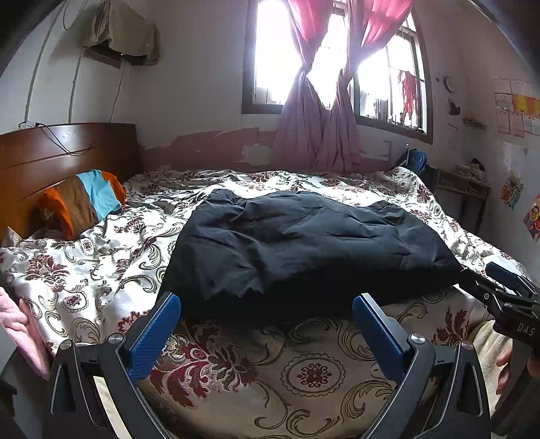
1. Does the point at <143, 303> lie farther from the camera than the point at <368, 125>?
no
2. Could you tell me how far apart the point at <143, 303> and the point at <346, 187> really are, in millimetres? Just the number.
850
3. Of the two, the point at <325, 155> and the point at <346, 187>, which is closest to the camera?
point at <346, 187>
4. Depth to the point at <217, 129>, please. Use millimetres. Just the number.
1383
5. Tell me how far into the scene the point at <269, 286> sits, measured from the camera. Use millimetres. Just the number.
253
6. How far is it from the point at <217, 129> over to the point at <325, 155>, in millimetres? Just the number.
831
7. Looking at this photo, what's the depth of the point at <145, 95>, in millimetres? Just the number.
1171
